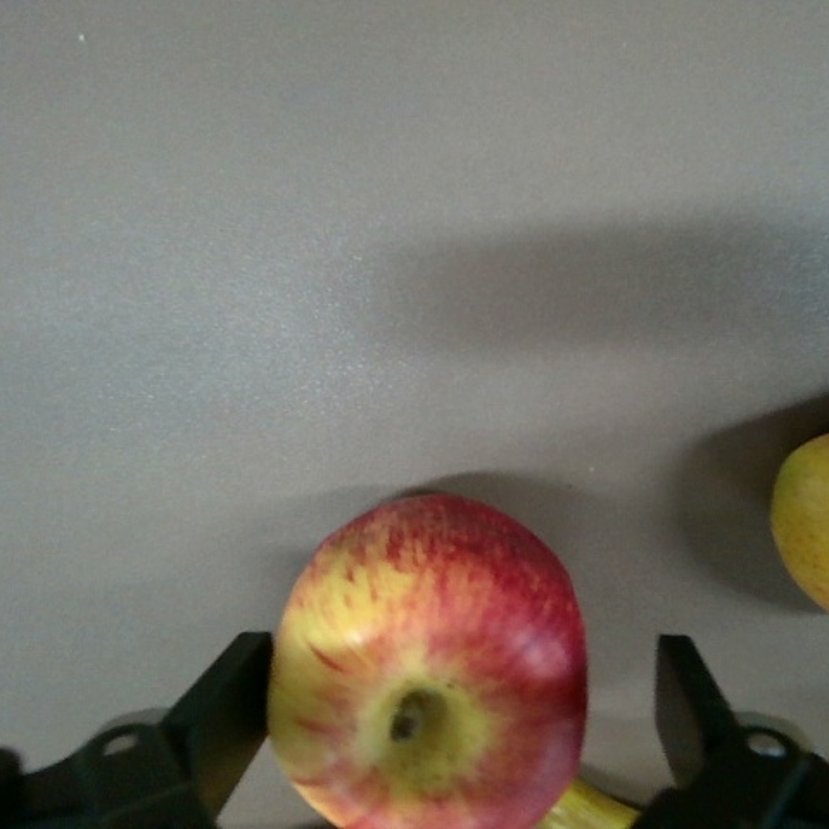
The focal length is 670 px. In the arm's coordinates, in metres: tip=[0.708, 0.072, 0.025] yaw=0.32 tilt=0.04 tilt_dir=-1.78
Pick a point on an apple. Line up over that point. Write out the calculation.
Apple: pixel (430, 665)
Spot straight below the gripper: (466, 674)
Offset right in the image ~ -0.003 m
Offset up in the image ~ 0.020 m
Image right, in the arm's axes = (cos(yaw), sin(yaw)) = (cos(0.32), sin(0.32)) = (0.949, 0.315)
Image up, in the arm's axes = (-sin(yaw), cos(yaw)) = (-0.315, 0.949)
Move = offset right * image right + offset up * image up = -0.003 * (0.949, 0.315) + 0.020 * (-0.315, 0.949) = (-0.009, 0.018) m
Target = tip + move = (0.708, 0.072) + (-0.009, 0.018) = (0.699, 0.090) m
Length of the move = sqrt((-0.009)**2 + 0.018**2) = 0.02012 m
Lined up before the move (within 0.02 m)? 0.02012 >= 0.02, so no
